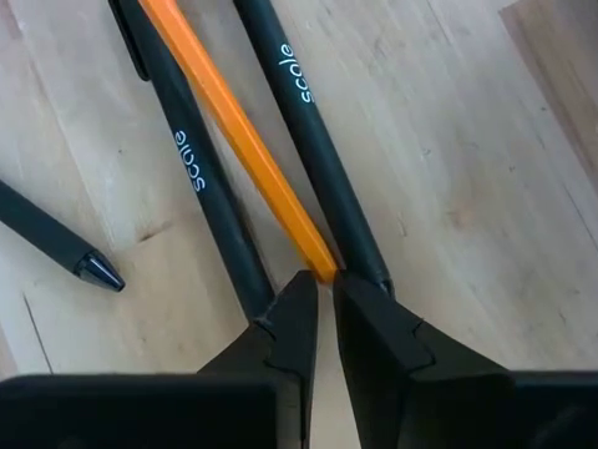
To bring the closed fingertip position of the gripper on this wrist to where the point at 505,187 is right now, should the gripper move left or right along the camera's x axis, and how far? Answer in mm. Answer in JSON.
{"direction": "right", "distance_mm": 46}

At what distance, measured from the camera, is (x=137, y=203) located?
124 mm

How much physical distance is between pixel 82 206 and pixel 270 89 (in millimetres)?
70

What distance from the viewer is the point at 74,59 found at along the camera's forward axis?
0.128 meters

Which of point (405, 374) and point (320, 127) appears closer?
point (405, 374)

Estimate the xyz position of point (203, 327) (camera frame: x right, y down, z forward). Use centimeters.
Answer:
(-2.9, 3.1, 12.1)

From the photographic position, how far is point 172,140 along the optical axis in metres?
0.123

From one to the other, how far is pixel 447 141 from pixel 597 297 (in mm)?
56

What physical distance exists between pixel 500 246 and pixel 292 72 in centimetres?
7.4

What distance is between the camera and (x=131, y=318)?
124 mm

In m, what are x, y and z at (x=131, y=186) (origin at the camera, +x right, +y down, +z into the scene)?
(-0.052, -0.012, 0.124)

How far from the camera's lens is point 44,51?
12.9 centimetres

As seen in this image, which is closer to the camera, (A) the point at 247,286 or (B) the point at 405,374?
(B) the point at 405,374

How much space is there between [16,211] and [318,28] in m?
0.107

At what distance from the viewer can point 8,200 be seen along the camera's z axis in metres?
0.123

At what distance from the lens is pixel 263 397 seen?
0.111 feet

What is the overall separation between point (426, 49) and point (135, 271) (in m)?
0.107

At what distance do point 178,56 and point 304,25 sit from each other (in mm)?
38

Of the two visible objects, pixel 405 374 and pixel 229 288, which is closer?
pixel 405 374

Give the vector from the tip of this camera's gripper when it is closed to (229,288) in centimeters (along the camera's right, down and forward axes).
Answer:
(-3.0, 0.1, 1.0)

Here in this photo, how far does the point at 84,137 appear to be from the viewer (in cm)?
12.7

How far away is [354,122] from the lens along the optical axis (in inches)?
4.53

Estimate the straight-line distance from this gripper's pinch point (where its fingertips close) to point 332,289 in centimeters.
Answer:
0.4

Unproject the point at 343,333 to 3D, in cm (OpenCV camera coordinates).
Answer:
(1.0, 2.6, 9.6)
